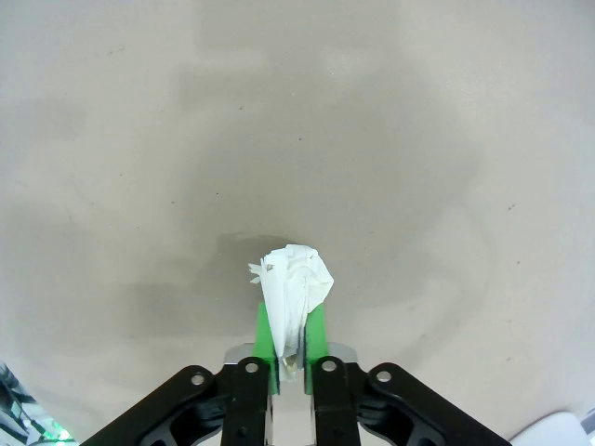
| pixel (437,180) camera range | 13.8 cm. |
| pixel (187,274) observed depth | 15.2 cm. |
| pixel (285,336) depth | 12.1 cm. |
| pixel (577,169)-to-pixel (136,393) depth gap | 5.4 cm. |
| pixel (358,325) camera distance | 17.1 cm. |
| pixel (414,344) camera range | 18.1 cm. |
